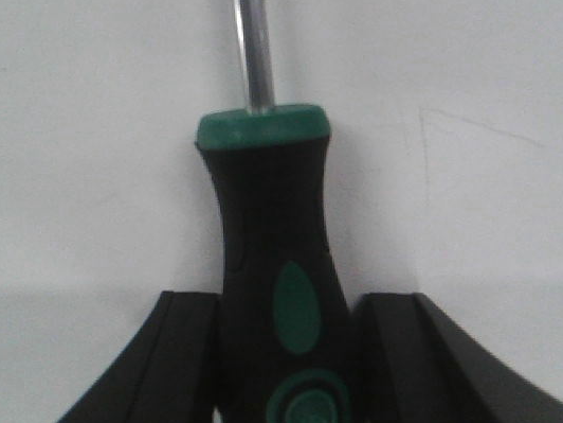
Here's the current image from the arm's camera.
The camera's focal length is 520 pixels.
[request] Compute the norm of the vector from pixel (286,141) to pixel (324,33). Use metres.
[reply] Roughly 0.035 metres in a straight line.
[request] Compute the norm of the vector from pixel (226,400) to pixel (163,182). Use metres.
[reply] Roughly 0.051 metres in a straight line.
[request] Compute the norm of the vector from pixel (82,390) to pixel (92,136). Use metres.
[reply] Roughly 0.060 metres in a straight line.
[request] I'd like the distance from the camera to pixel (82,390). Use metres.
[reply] Around 0.128 metres.
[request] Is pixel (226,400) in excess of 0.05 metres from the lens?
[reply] yep
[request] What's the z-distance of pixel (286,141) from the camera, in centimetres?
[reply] 9.1 centimetres or so.
